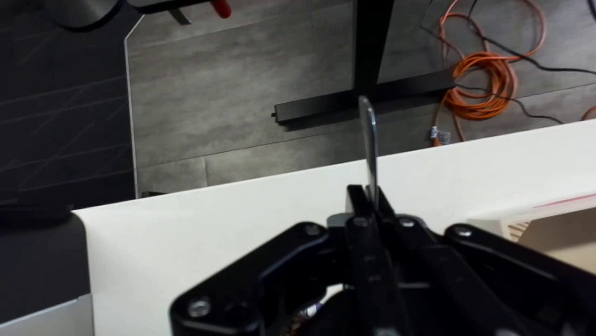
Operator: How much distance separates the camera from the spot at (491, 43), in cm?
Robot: 111.9
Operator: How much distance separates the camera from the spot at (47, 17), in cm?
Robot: 139.2
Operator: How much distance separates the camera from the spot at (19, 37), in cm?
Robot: 140.6
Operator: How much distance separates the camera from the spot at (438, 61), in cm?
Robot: 114.1
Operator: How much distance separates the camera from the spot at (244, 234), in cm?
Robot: 31.1
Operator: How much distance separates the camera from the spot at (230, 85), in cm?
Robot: 125.2
